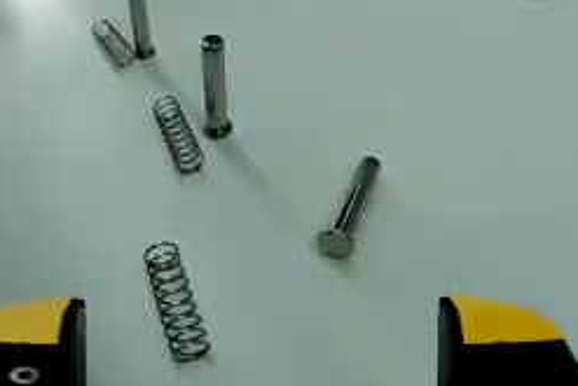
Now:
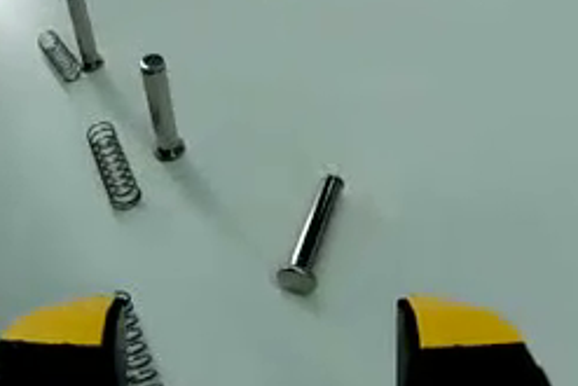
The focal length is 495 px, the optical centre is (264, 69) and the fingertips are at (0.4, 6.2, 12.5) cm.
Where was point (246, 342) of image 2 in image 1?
[285, 298]
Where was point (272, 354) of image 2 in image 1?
[309, 310]
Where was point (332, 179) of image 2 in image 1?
[370, 160]
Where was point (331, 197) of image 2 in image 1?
[368, 175]
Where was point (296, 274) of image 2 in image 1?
[336, 237]
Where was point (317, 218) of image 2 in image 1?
[355, 192]
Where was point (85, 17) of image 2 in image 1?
[142, 7]
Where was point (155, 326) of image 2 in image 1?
[200, 278]
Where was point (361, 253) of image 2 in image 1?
[391, 231]
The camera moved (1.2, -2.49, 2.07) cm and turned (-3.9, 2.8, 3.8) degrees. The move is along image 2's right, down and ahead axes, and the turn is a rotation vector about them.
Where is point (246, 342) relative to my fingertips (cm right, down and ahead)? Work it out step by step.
In image 1: (285, 298)
Lens distortion: too large to triangulate
Depth by eye: about 17.0 cm
Right of the camera: about -0.7 cm
Down from the camera: about 10.6 cm
From the fingertips = (right, down, depth) - fingertips = (-0.7, 10.6, 17.0) - (0.4, 6.2, 12.5) = (-1.1, 4.4, 4.5) cm
Between the fingers? no
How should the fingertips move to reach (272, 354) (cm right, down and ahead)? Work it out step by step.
In image 1: (309, 310)
Lens distortion: too large to triangulate
Depth by eye: about 16.6 cm
Right of the camera: about 0.3 cm
Down from the camera: about 10.9 cm
From the fingertips = (right, down, depth) - fingertips = (0.3, 10.9, 16.6) - (0.4, 6.2, 12.5) = (-0.1, 4.7, 4.1) cm
Between the fingers? no
